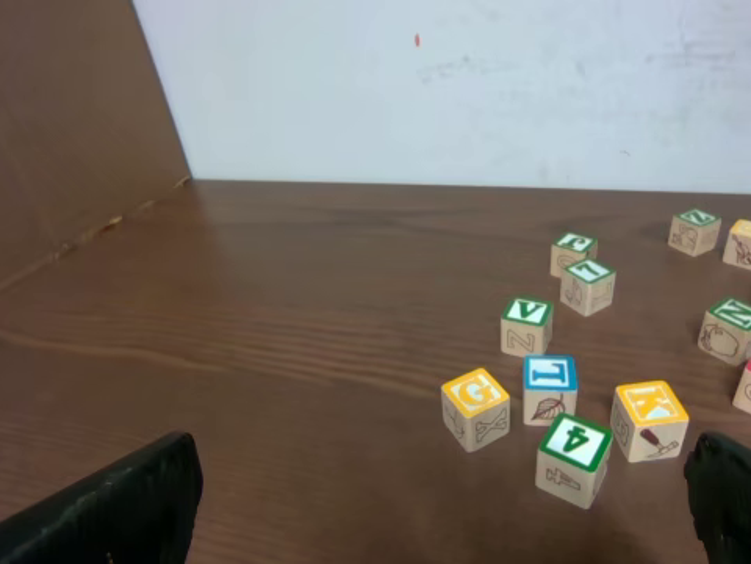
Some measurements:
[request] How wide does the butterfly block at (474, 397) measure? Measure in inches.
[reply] Approximately 1.6 inches.
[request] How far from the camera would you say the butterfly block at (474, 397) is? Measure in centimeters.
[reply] 28.9 centimeters, roughly.
